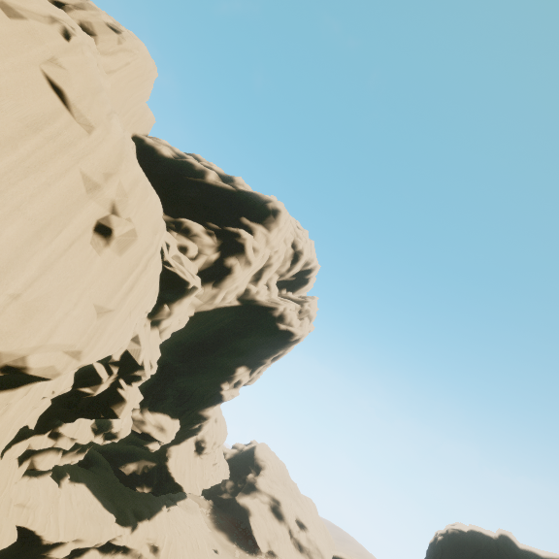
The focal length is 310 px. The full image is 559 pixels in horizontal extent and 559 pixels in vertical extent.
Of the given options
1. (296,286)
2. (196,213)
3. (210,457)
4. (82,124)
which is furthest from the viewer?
(210,457)

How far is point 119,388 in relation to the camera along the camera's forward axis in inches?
751

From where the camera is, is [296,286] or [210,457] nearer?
[296,286]

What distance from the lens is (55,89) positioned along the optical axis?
9.71 meters

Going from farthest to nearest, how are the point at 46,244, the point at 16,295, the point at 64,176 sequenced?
the point at 64,176 → the point at 46,244 → the point at 16,295

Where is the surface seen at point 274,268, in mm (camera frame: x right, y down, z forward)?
(-602, -1222, 35327)

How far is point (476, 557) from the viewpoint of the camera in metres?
41.5

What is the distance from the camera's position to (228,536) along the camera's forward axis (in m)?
74.0

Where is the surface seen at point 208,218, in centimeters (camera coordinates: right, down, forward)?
(-638, -539, 2801)

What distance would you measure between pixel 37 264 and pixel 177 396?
33.2 meters

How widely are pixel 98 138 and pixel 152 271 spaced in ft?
17.7

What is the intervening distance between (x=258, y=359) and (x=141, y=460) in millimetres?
19437

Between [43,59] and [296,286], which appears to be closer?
[43,59]

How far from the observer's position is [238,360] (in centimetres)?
3939

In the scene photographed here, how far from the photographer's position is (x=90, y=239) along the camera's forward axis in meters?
11.0

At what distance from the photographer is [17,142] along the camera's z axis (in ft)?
28.1

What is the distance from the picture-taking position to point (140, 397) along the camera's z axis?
20307 millimetres

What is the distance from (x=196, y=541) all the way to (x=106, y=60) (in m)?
56.7

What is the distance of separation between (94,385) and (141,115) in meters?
23.1

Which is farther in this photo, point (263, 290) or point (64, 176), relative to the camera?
point (263, 290)

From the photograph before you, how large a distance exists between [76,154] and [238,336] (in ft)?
92.2

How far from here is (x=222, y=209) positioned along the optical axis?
2918 centimetres

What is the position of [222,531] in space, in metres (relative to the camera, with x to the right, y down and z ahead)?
(-13.86, 61.57, 74.82)
